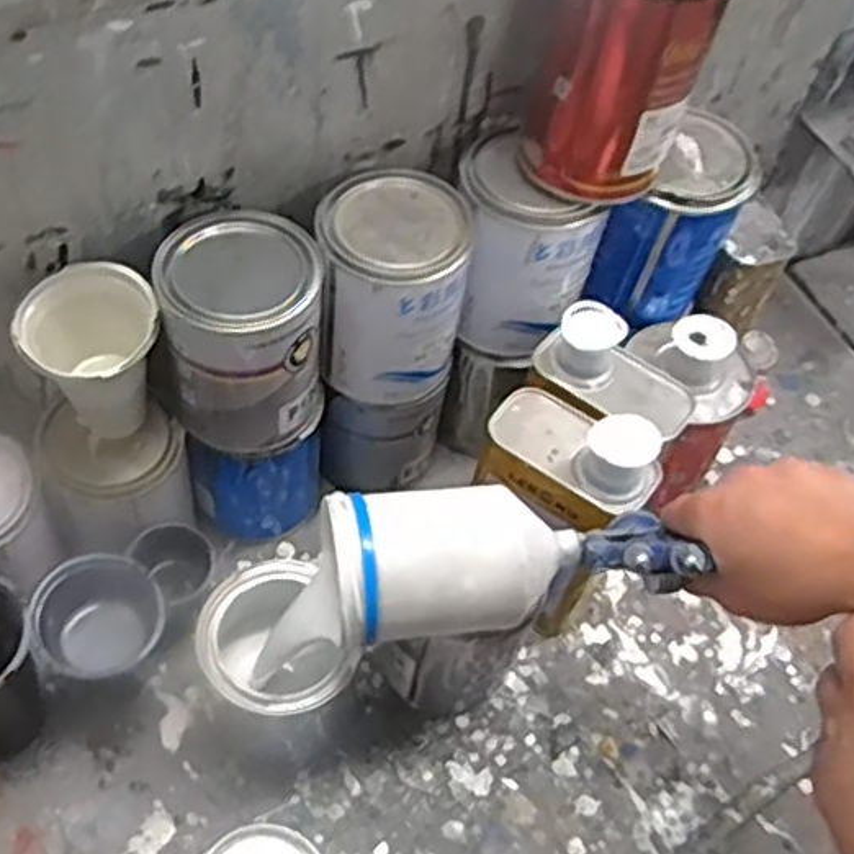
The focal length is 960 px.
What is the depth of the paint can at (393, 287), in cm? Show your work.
Opposite edges: (393, 169), (393, 406)
Real size: about 17.2 cm
Apparent size = 406 - 169 = 237 px
Depth = focal length * real size / apparent size = 960 * 17.2 / 237 = 69.7 cm
